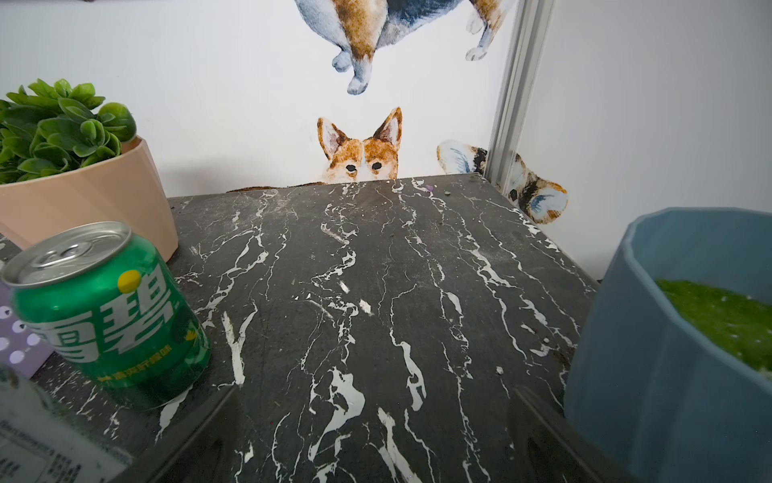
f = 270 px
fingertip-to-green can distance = 153 mm
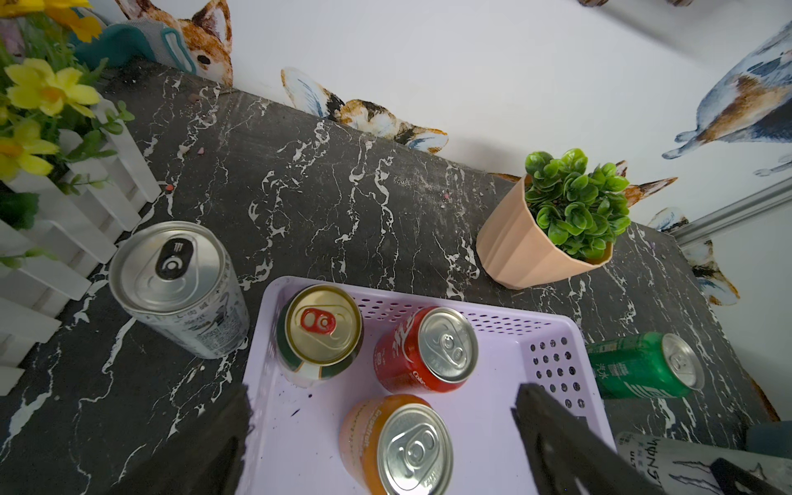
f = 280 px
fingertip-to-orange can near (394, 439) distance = 113 mm
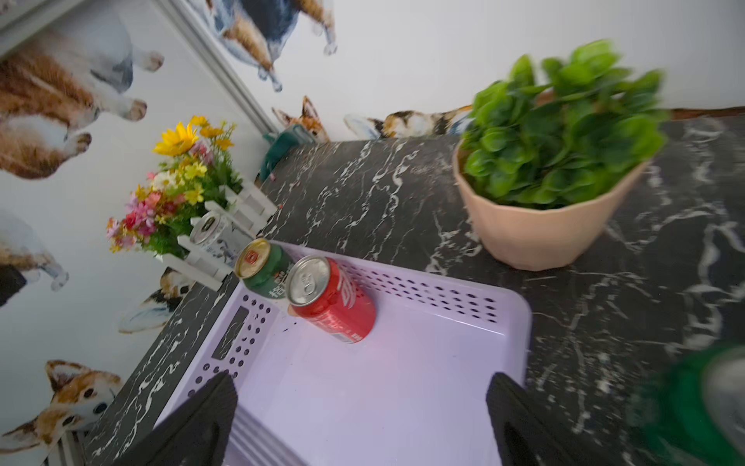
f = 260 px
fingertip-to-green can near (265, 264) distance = 255 mm
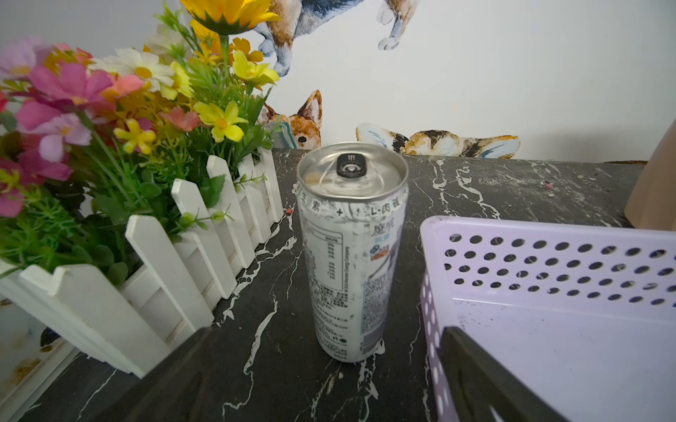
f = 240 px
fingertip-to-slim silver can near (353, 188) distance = 60 mm
